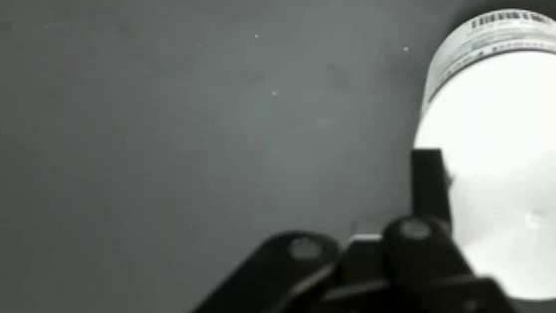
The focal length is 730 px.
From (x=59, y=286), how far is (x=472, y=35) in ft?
0.687

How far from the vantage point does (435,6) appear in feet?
0.842

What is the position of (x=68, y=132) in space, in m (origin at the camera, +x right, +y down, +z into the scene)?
(-0.082, -0.010, 0.308)

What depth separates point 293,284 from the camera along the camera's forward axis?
0.110 metres

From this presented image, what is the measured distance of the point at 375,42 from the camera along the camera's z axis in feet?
0.873

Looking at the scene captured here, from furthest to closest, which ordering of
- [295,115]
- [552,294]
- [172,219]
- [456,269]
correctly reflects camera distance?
[172,219], [295,115], [552,294], [456,269]

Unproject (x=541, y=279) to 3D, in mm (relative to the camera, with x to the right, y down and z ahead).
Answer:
(60, 29, 162)

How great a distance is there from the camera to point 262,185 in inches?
11.66

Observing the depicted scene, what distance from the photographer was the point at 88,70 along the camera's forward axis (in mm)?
297

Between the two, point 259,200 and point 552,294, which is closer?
point 552,294

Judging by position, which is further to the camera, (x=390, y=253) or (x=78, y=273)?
(x=78, y=273)

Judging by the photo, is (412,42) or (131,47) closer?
(412,42)

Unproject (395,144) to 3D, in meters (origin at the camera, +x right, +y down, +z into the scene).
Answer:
(0.045, -0.004, 0.278)

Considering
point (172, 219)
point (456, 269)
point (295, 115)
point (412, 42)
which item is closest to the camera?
point (456, 269)

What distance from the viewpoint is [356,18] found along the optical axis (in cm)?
26.5

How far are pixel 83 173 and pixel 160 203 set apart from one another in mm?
33

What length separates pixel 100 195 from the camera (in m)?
0.314

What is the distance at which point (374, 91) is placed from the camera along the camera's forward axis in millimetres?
273

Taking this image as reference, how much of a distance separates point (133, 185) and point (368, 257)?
197 mm

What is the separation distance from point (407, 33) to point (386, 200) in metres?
0.067

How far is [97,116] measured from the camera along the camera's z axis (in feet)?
0.993

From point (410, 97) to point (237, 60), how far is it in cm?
6.7

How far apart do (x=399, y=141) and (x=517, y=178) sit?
0.385 ft
